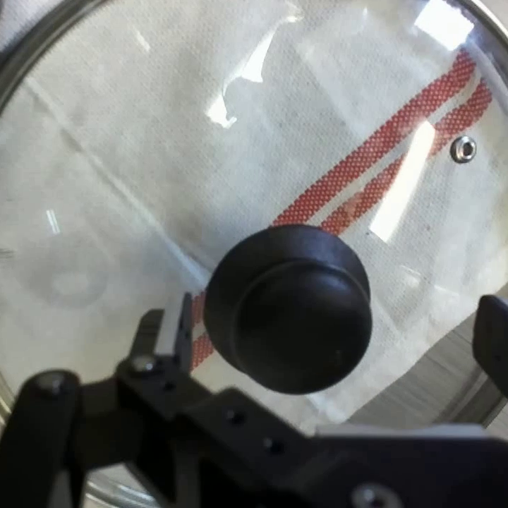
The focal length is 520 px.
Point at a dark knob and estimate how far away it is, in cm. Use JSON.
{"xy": [287, 304], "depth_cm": 15.1}
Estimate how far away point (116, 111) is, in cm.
19.1
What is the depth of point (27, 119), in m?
0.190
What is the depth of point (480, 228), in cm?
21.9
